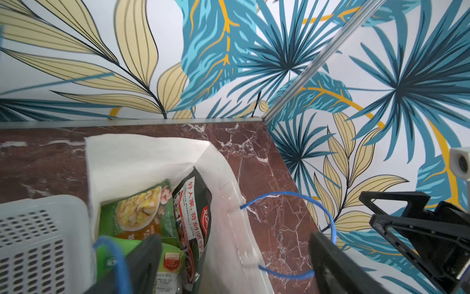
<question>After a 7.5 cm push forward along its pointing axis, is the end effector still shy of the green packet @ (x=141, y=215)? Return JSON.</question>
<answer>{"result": true}</answer>
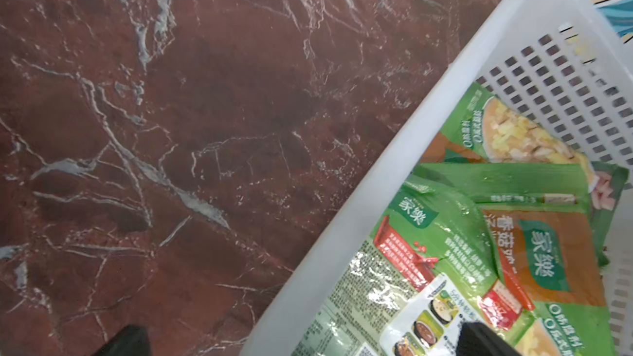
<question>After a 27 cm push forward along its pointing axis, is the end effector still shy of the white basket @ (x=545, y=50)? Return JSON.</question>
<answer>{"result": false}</answer>
